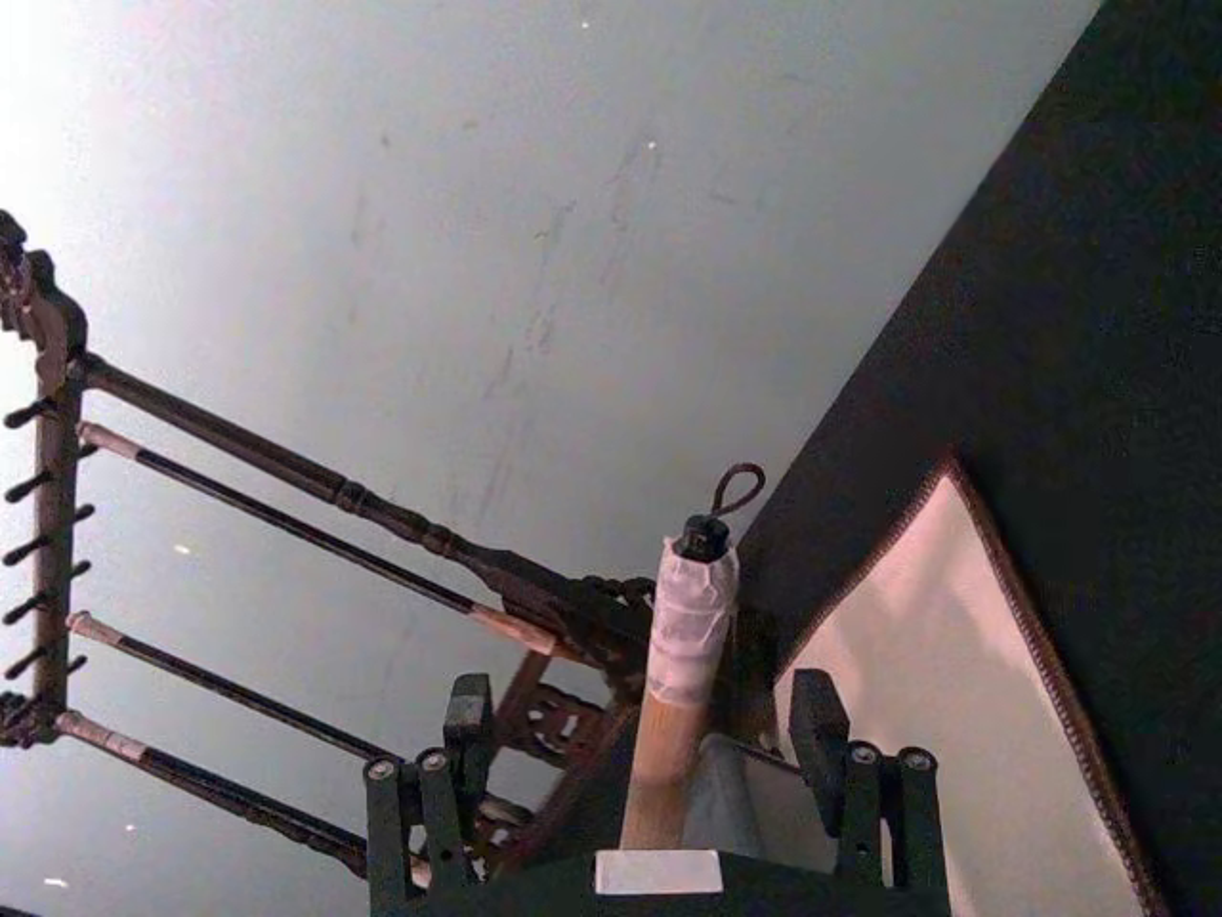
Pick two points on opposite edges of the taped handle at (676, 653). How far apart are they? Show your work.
Physical size ≈ 1.3 cm
Endpoints: (650, 648), (717, 662)
Size in the image = sqrt((717 - 650)^2 + (662 - 648)^2) = 68 px
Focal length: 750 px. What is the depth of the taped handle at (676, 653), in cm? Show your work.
Distance from the camera = focal length * physical size / size in the image = 750 * 1.3 / 68 = 14.3 cm
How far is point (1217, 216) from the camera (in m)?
0.201
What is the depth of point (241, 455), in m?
0.311
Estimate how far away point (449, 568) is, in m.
0.548
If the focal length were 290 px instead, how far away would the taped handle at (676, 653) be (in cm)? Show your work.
Distance from the camera = focal length * physical size / size in the image = 290 * 1.3 / 68 = 5.5 cm
